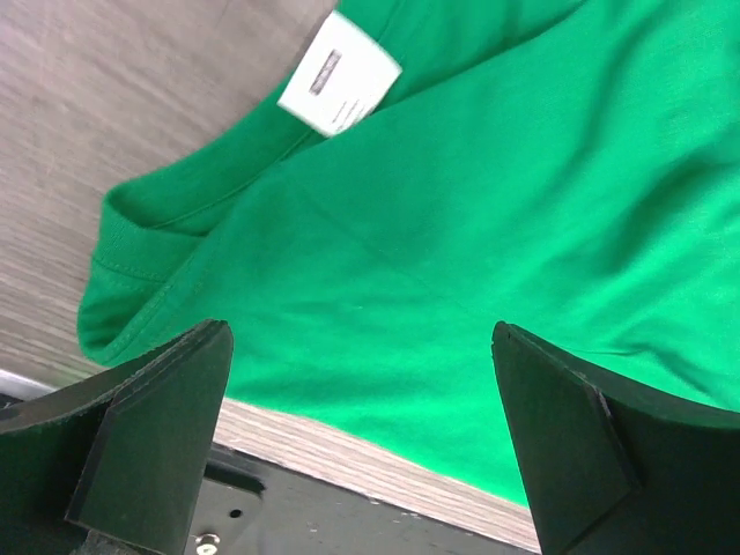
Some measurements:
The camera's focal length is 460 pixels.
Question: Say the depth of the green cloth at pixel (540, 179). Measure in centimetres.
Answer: 18.2

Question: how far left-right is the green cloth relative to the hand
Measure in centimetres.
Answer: right by 7.2

